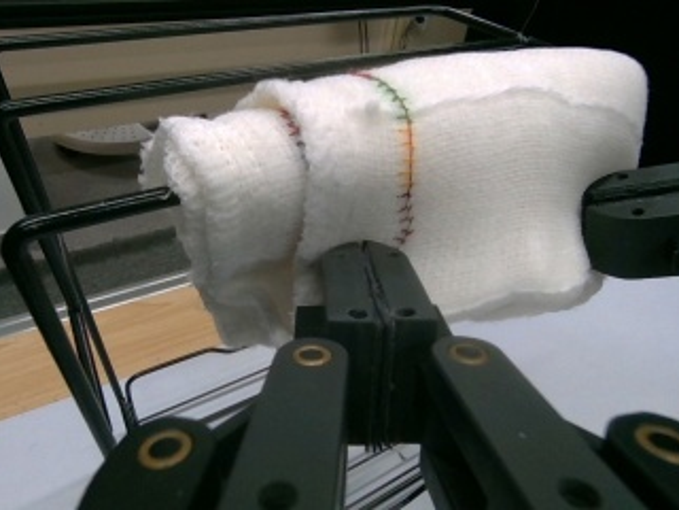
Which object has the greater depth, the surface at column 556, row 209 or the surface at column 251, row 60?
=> The surface at column 251, row 60.
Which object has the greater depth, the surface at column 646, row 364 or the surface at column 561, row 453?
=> The surface at column 646, row 364.
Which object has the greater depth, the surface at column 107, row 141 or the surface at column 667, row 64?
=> The surface at column 107, row 141.
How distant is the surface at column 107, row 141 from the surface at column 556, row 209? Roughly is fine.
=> 172 cm.
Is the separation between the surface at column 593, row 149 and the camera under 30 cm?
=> Yes.
